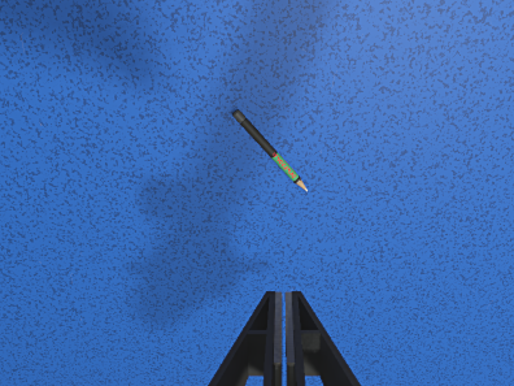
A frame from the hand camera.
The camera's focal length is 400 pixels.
The TCP must translate sideways to align with the spot at (268, 48), by 1 centimeter left.
Of the spot at (52, 96) and the pen at pixel (268, 147), the one closer to the gripper's fingertips is the pen at pixel (268, 147).
The off-center distance of the spot at (456, 79) from the gripper centerline is 13 centimeters right.
Pointing the TCP at the spot at (456, 79) means moving it in the image up.
Looking down the gripper's axis, the fingertips are behind the spot at (456, 79) by 21 centimeters.
